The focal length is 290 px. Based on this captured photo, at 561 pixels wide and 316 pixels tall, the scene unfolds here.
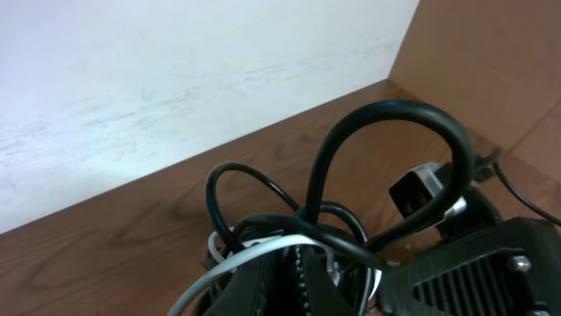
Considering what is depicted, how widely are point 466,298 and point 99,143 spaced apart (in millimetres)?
479

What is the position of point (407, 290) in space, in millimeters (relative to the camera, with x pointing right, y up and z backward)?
(52, -55, -118)

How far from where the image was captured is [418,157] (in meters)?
0.69

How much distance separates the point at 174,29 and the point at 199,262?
342 mm

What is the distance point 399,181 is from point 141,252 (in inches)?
15.19

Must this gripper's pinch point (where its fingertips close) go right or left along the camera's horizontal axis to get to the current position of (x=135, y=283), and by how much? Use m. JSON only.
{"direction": "left", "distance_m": 0.205}

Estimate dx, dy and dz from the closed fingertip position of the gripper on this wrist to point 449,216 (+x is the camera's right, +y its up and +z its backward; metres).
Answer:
(0.116, -0.006, -0.099)

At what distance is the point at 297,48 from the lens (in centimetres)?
58.9

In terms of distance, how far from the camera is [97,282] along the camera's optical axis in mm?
388

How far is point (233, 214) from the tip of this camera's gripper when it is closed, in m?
0.42

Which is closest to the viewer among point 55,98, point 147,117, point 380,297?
point 380,297

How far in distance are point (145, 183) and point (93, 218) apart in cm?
9.8

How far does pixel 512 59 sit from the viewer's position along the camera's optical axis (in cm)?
68.8

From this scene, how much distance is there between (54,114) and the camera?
0.36 meters

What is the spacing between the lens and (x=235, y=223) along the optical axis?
48.7 centimetres

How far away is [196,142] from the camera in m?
0.56

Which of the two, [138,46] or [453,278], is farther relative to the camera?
[138,46]

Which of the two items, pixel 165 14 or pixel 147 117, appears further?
pixel 147 117

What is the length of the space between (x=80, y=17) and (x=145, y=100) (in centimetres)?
13.7

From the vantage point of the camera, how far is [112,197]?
48.4 cm

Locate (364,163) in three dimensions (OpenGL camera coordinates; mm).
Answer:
(185, -12, -644)

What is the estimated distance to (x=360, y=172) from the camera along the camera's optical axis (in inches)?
24.52

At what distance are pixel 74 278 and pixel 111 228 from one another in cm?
8.2

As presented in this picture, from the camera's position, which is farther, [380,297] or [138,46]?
[138,46]

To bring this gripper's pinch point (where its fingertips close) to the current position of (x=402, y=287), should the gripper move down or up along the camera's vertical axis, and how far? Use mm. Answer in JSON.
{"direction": "down", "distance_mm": 20}

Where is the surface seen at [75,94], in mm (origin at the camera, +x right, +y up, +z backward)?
(-268, 83, -366)

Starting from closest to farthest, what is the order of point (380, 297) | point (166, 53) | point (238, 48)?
point (380, 297) < point (166, 53) < point (238, 48)
